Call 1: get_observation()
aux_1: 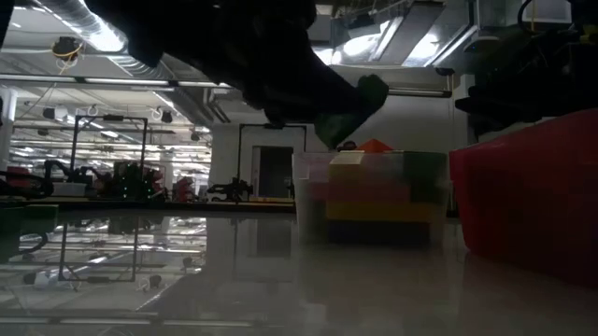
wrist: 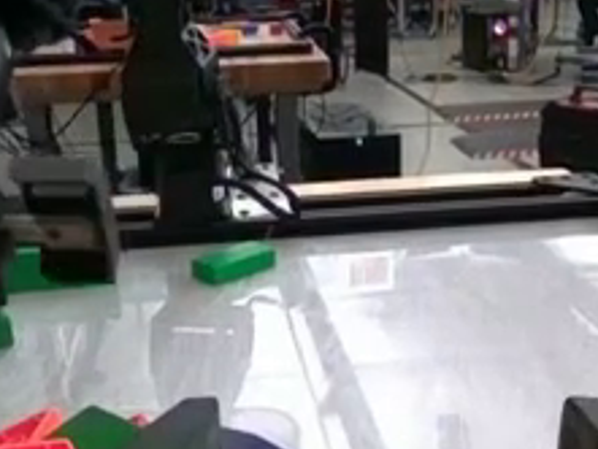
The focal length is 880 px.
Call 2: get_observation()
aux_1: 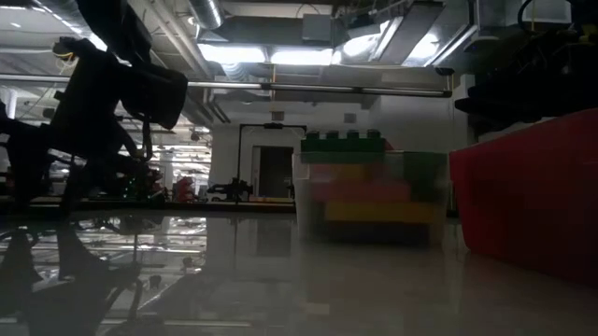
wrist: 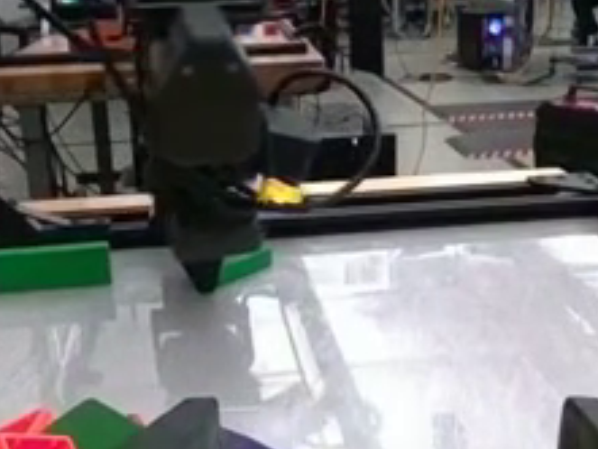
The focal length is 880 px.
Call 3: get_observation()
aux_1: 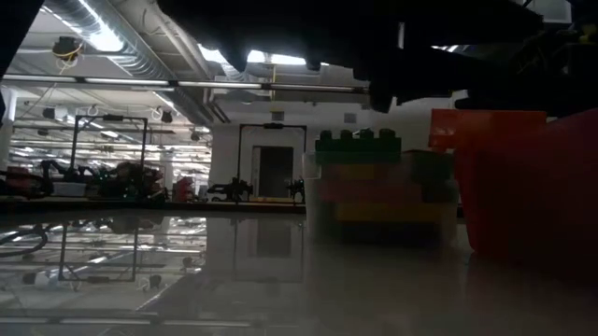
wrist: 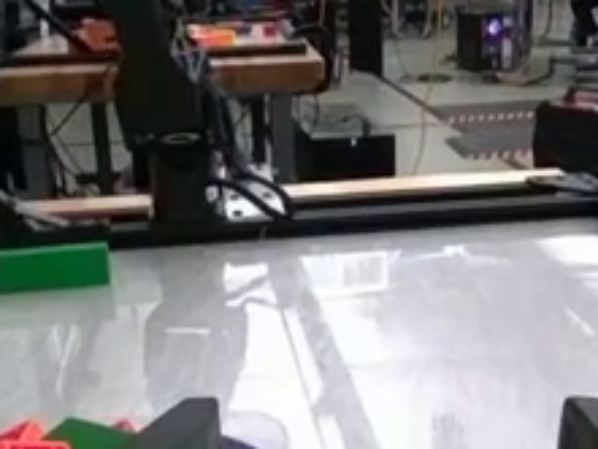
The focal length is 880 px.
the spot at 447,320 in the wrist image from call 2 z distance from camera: 59.1 centimetres.
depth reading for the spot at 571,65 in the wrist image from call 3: 463.0 centimetres.
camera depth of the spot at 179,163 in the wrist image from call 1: 74.6 centimetres.
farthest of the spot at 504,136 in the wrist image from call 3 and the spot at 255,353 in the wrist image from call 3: The spot at 504,136 in the wrist image from call 3.
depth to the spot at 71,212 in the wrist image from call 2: 81.5 centimetres.
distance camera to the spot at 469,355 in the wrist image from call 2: 53.8 centimetres.
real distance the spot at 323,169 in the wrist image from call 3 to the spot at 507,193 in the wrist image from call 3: 151.6 centimetres.
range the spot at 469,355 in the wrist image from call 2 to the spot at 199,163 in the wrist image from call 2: 19.8 centimetres.
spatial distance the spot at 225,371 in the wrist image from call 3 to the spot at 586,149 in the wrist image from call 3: 289.6 centimetres.
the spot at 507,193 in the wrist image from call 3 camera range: 84.8 centimetres.
